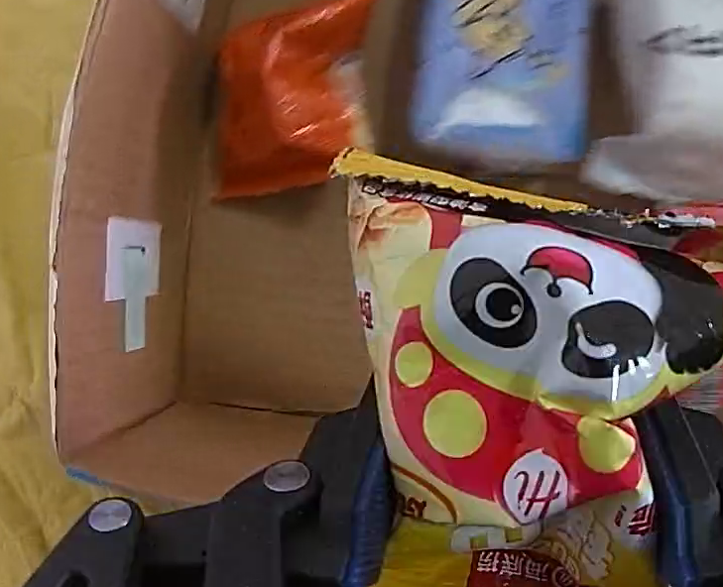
Judging by depth only, is the point at (201, 457) nearer to the viewer than the point at (389, 393)?
A. Yes
B. No
B
how much further is the point at (117, 217) than the point at (534, 490) from the cam
A. 7.9 cm
B. 18.6 cm
C. 12.1 cm
D. 28.4 cm
C
Report the depth value at the point at (712, 497).
A. 1.8 cm
B. 13.7 cm
C. 7.0 cm
D. 3.6 cm
C
does the point at (613, 400) sit further than 5.8 cm away from the lens
A. Yes
B. No
A
What is the depth value of the point at (523, 429)?
A. 8.0 cm
B. 5.4 cm
A
